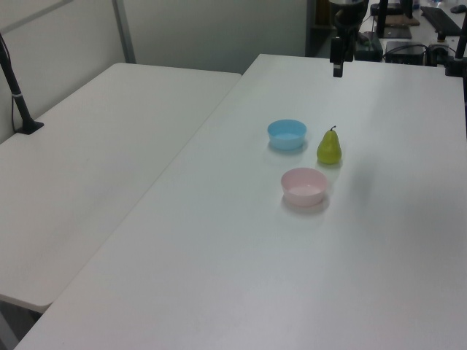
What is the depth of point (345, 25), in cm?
100.6
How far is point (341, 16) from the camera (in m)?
0.997
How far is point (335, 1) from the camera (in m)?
0.980
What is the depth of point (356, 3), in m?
0.985
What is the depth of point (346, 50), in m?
1.036
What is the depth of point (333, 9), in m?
1.004
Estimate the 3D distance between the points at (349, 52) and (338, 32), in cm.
11.5
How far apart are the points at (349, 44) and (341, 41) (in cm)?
4.8
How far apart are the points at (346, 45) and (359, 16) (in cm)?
6.8
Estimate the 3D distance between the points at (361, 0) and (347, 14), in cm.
3.9
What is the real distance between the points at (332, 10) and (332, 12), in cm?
0.3
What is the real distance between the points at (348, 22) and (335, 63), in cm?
9.2
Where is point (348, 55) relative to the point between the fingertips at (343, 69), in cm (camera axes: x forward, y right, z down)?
1.9, 1.8, -4.0
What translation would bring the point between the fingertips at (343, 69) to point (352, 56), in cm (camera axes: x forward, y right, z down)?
1.6, 2.6, -3.7
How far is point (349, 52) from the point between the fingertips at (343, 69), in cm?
5.1
